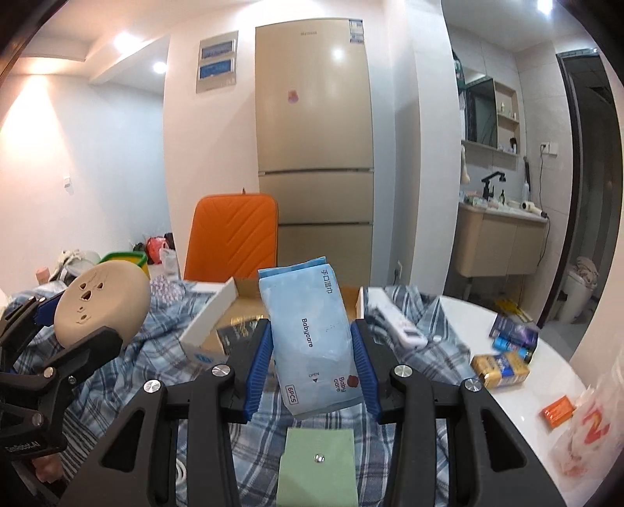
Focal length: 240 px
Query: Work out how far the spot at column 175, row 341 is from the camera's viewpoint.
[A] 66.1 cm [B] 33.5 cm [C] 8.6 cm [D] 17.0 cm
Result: [B] 33.5 cm
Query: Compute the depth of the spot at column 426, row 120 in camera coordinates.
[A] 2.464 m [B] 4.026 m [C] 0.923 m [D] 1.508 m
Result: [C] 0.923 m
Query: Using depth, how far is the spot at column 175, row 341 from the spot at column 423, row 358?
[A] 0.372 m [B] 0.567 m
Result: [A] 0.372 m
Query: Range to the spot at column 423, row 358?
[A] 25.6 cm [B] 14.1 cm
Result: [A] 25.6 cm
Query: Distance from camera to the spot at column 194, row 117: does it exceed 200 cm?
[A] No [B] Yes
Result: [A] No
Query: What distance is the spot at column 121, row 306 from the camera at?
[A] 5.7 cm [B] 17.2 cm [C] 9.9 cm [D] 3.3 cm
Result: [C] 9.9 cm
